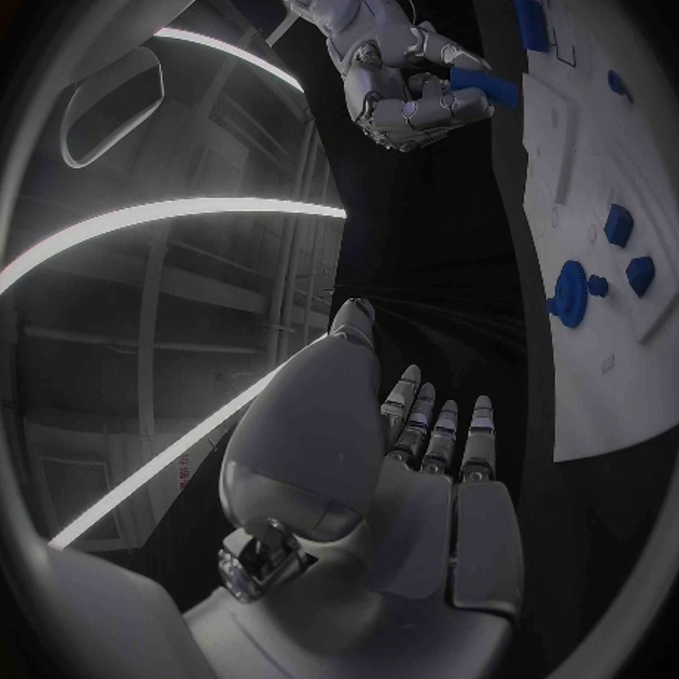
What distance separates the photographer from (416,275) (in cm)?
115.2

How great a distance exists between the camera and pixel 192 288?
5.041 ft

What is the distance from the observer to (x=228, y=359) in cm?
206.4

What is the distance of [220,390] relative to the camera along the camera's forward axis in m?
2.039

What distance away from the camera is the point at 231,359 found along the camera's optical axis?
2.089m

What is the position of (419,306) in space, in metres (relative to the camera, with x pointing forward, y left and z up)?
(1.121, -0.474, 0.157)

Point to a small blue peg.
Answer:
(484, 84)

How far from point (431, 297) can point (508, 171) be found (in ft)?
2.574

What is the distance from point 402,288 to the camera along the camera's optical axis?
1222 millimetres

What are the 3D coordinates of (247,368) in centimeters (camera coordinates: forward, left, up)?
(223.8, 109.3, -27.4)

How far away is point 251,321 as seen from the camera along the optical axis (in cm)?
218.2

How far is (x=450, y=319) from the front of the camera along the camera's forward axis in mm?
980
